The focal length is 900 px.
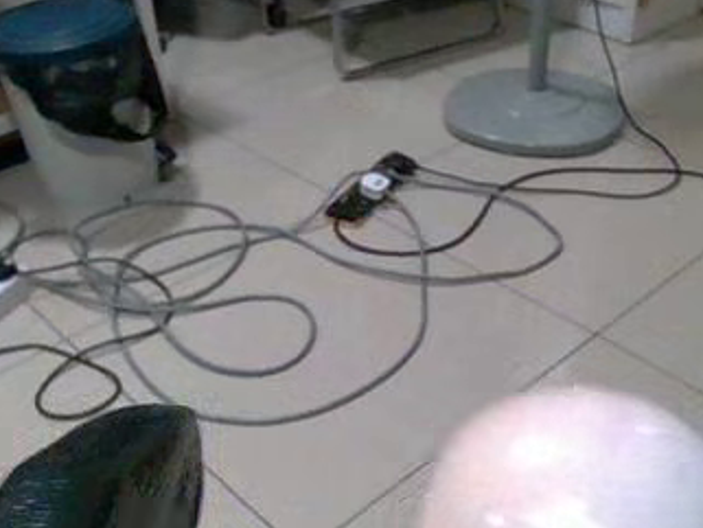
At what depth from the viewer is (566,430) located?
0.270 ft

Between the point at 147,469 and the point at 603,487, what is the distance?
4.2cm

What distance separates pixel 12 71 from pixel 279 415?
70.0 cm

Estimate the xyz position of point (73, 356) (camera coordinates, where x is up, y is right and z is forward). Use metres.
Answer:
(-0.132, -0.392, 1.275)

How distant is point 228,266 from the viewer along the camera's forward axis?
4.718ft

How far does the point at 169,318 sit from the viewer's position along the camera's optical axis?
133.4 centimetres

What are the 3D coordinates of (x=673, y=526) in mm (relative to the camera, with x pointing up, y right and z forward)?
(-24, 29, 77)

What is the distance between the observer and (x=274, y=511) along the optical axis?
1.023 m

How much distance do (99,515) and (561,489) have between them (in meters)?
0.040

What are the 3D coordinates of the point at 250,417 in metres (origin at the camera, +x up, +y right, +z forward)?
(-0.200, -0.130, 1.151)

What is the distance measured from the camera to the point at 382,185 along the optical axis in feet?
5.096

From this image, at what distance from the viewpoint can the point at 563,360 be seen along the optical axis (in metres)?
1.206

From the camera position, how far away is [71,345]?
1298mm

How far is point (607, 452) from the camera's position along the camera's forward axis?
0.264 feet

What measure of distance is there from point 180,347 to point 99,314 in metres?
0.158

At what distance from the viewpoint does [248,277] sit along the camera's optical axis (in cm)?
141.2
